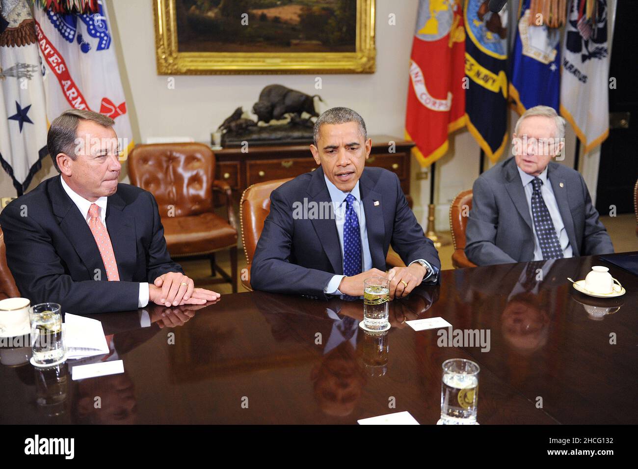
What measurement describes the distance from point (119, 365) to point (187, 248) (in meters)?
2.51

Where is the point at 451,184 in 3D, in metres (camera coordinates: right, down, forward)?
(1.26, -0.48, 5.94)

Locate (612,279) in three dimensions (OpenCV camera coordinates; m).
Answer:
(0.98, 0.15, 2.09)

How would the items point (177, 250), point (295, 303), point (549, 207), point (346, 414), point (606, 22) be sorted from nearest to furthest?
point (346, 414)
point (295, 303)
point (549, 207)
point (177, 250)
point (606, 22)

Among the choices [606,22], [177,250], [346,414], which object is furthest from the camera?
[606,22]

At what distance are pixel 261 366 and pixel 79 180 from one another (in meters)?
1.09

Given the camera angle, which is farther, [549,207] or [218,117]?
[218,117]

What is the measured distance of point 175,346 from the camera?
165 centimetres

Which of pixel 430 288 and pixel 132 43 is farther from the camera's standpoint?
pixel 132 43

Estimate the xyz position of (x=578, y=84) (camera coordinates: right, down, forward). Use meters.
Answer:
(2.31, -1.33, 5.56)

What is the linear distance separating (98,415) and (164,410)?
0.13 metres

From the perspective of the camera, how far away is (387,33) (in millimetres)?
5422

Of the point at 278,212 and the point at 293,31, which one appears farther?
the point at 293,31

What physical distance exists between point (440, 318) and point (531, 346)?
0.92 feet

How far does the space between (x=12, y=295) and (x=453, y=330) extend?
1.72m

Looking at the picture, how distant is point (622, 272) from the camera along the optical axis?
7.58 ft

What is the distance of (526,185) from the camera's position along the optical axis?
9.47ft

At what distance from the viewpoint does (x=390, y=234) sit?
2.60 metres

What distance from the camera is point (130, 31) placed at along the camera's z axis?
15.6 feet

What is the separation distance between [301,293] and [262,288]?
0.15 metres

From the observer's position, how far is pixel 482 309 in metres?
1.92

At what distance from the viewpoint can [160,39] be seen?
4.79 metres

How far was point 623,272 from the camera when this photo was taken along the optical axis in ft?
7.56
